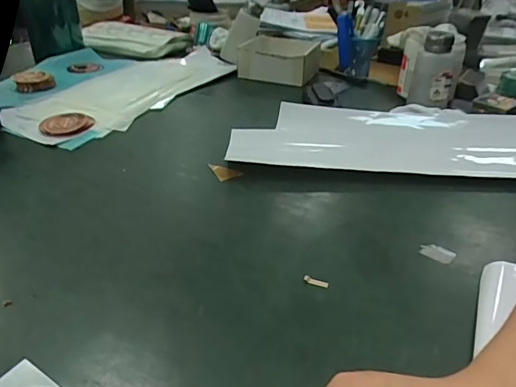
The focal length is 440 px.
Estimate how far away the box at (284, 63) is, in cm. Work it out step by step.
Endpoints: (237, 55), (319, 65)
Physical size: about 16.6 cm
Apparent size = sqrt((319 - 237)^2 + (65 - 55)^2) = 83 px
Distance from the camera = focal length * physical size / apparent size = 440 * 16.6 / 83 = 88.0 cm
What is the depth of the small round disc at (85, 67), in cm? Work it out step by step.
Endpoints: (67, 69), (103, 67)
Physical size: about 7.5 cm
Apparent size = sqrt((103 - 67)^2 + (69 - 67)^2) = 36 px
Distance from the camera = focal length * physical size / apparent size = 440 * 7.5 / 36 = 91.7 cm
